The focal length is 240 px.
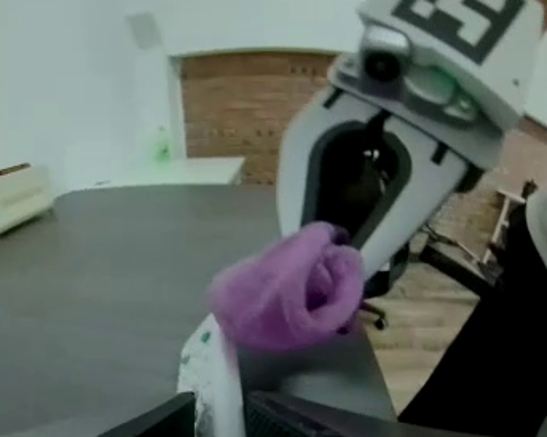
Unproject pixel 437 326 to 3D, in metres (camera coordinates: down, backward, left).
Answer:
(0.542, -1.191, -0.954)

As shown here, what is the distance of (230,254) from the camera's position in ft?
0.988

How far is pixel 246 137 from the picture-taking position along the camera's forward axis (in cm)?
163.8

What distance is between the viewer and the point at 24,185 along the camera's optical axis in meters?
0.375

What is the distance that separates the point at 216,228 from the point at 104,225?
0.221m

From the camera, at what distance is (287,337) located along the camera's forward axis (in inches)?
3.76

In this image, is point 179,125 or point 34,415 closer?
point 34,415

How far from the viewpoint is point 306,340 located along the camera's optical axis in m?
0.097

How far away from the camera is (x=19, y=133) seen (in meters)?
0.471

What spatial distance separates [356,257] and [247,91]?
1.676 metres

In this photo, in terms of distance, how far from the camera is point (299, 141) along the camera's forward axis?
147 millimetres

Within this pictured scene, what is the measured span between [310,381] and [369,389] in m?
0.042

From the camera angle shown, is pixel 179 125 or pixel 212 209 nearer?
pixel 212 209

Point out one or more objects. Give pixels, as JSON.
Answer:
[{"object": "remote", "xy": [209, 361]}]

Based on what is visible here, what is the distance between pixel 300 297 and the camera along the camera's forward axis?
0.301 ft

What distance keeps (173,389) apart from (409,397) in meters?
1.088

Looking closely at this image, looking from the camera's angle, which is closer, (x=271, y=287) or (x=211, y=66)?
(x=271, y=287)

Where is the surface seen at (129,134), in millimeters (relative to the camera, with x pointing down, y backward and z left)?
(-474, -1123, 716)
